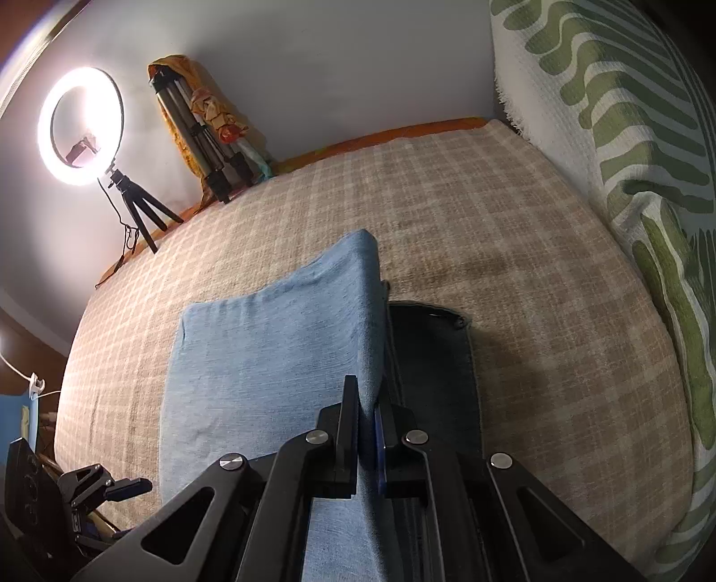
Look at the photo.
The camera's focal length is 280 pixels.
Query: What's the camera depth reading for the pants at 278,348? Answer in centimetres. A rough figure will do. Just the number.
Result: 18
Query: How far is point 579,343 from me, looking through this camera? Answer in centimetres. A rough figure will do. Just the number.
Result: 16
Query: What is the distance between the camera and point 261,285? Answer in centimetres. A rough figure will do. Just the number.
Result: 28
Query: Please compute the straight-line distance between the pants at 278,348 and point 422,235. Answer in centimetres. A rough figure will do. Just the number.
Result: 17
